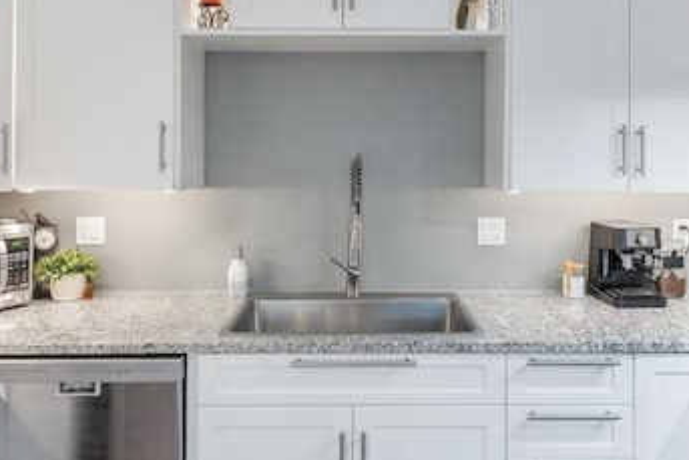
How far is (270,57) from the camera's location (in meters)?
2.28

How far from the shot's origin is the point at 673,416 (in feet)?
5.75

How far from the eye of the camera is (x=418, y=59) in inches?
89.6

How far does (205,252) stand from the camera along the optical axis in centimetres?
239

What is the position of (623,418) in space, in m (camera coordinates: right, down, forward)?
(0.83, 0.55, 1.76)

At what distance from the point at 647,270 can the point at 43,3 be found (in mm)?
2374

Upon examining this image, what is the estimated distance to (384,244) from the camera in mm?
2369

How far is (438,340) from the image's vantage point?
175 cm

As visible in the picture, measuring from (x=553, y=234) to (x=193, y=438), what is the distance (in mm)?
1523

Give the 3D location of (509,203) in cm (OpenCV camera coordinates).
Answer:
(67, -11, 234)

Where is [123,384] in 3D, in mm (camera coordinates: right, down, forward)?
(-631, 433, 1745)

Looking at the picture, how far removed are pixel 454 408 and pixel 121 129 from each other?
1421 millimetres

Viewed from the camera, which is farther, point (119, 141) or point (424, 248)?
point (424, 248)

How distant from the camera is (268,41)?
6.79ft

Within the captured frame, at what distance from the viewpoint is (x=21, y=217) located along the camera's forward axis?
7.75 feet

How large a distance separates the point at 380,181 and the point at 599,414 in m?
1.12

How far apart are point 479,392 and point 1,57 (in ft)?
6.27

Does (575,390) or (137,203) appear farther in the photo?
(137,203)

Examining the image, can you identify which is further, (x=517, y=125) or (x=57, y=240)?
(x=57, y=240)

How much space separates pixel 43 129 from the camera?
6.60 ft

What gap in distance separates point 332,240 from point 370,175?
12.0 inches
